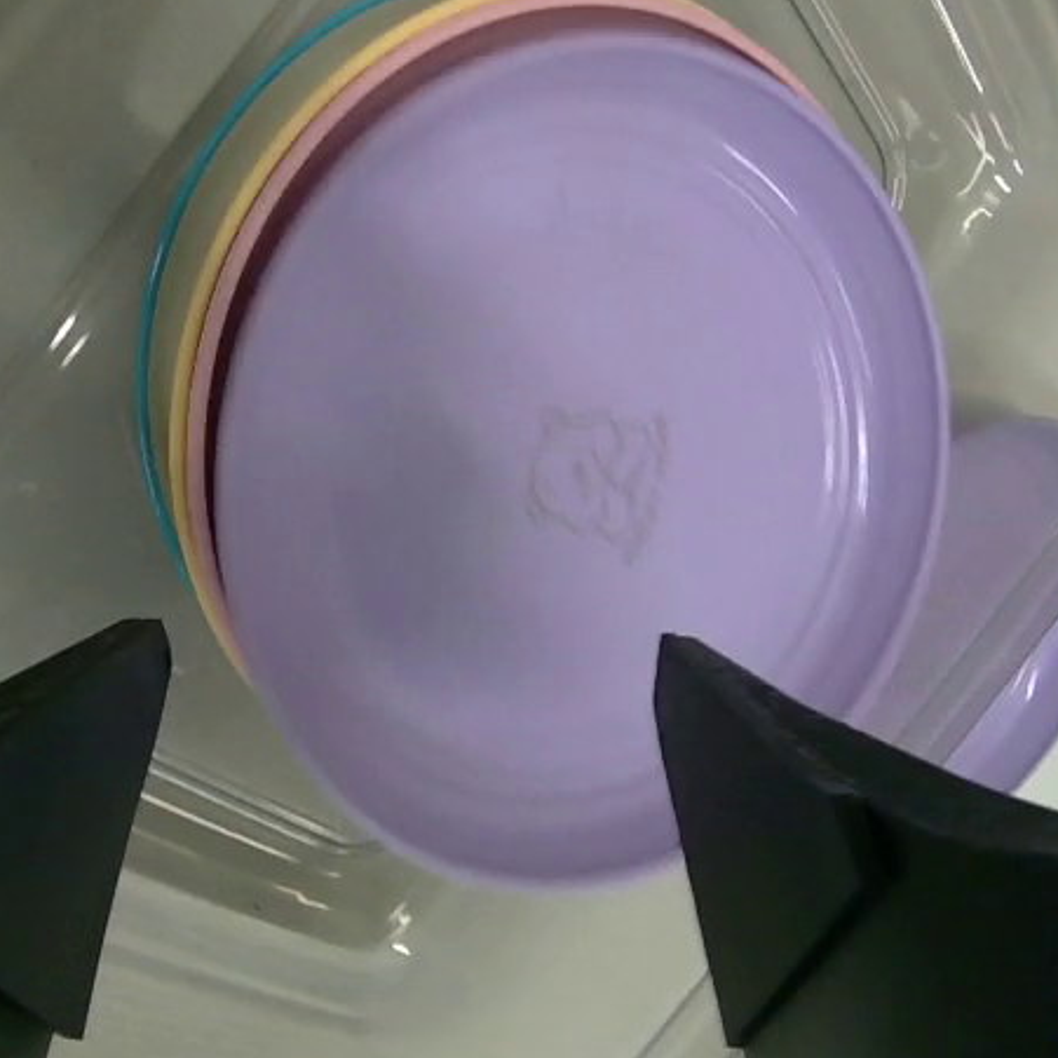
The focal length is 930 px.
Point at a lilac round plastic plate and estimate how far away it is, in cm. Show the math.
Position in the image: (582, 442)
Endpoints: (268, 704), (879, 191)
Apparent size = √((879 − 268)² + (704 − 191)²) = 798 px
Physical size ≈ 18.2 cm
Depth = focal length × physical size ÷ apparent size = 930 × 18.2 ÷ 798 = 21.2 cm
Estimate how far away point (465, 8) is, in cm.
18.0
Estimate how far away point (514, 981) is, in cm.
35.8
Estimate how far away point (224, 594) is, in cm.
18.8
